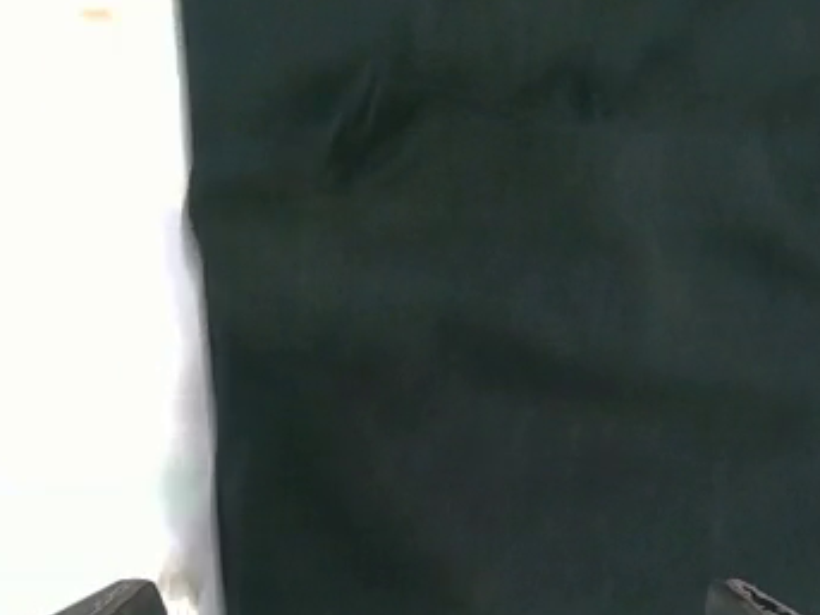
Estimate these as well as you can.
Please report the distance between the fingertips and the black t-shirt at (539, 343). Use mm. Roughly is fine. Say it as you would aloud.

One hundred twenty-five millimetres.

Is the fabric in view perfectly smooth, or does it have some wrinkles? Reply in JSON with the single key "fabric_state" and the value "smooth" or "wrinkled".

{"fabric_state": "wrinkled"}

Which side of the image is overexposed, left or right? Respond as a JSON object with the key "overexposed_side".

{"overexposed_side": "left"}

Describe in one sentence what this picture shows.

A dark, slightly wrinkled piece of fabric fills most of the view beside a very bright white area on the left, with the tips of a gripper showing at the bottom corners.

